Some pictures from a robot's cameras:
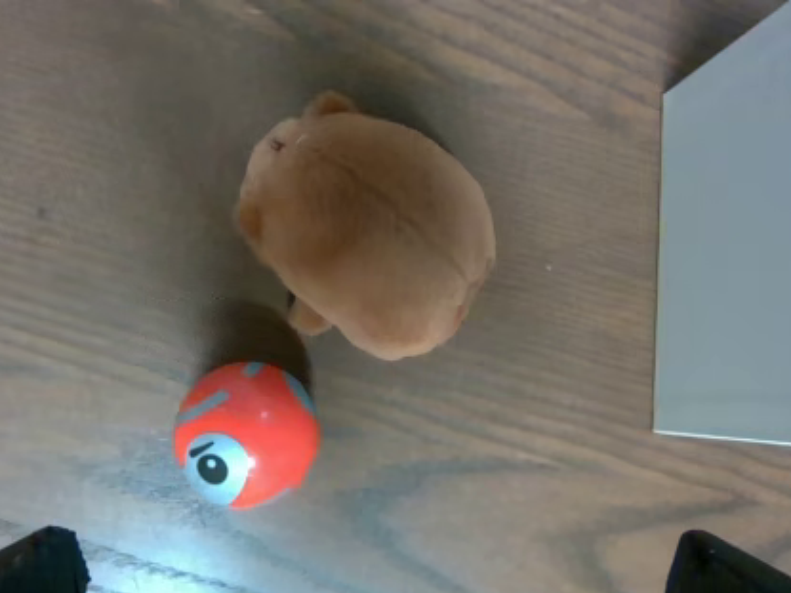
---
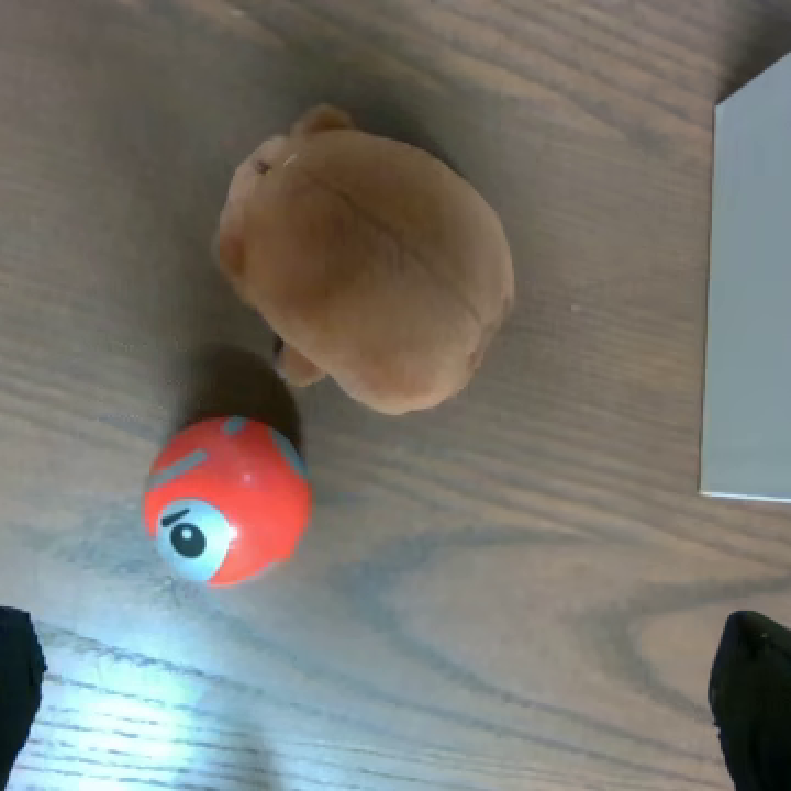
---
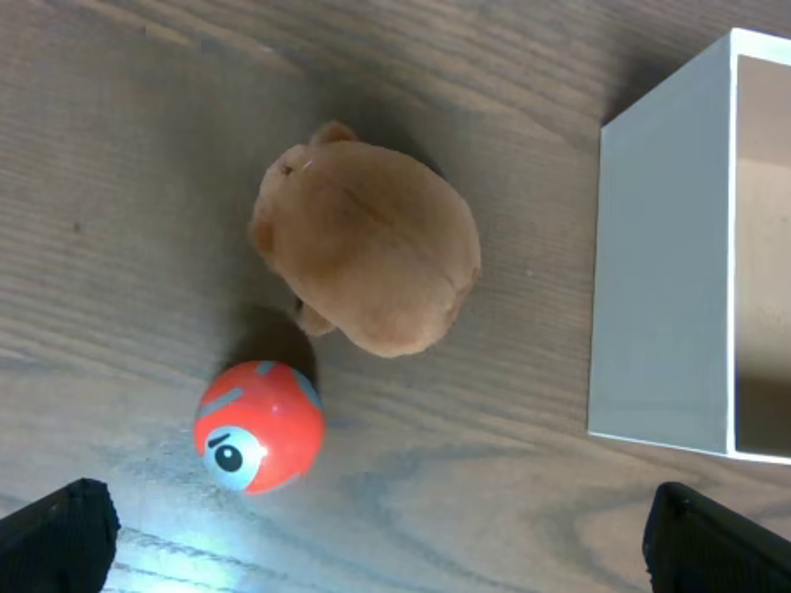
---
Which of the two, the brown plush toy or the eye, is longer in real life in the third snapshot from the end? The brown plush toy
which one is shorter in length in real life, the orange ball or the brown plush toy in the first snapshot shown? The orange ball
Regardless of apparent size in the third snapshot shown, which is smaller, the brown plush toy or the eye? The eye
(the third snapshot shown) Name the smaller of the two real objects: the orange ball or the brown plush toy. The orange ball
